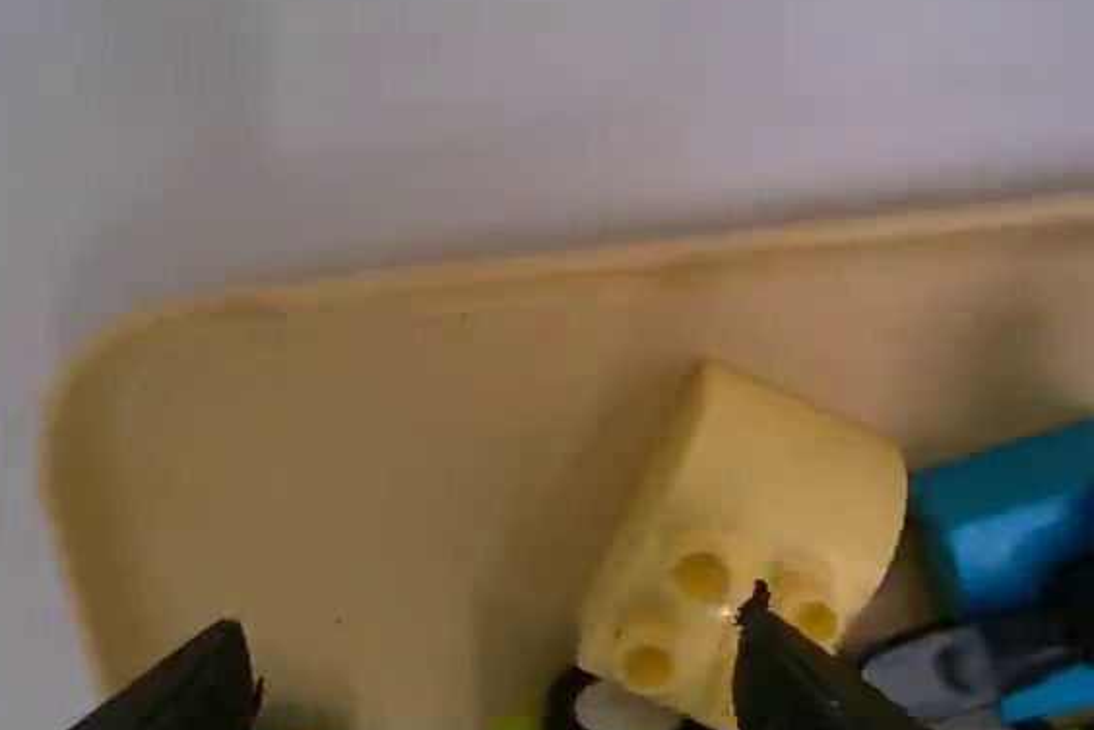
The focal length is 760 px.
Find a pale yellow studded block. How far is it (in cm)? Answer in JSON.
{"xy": [772, 490], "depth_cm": 11.3}
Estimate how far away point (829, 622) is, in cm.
10.8
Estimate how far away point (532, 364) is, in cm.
12.7
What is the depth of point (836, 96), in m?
0.113
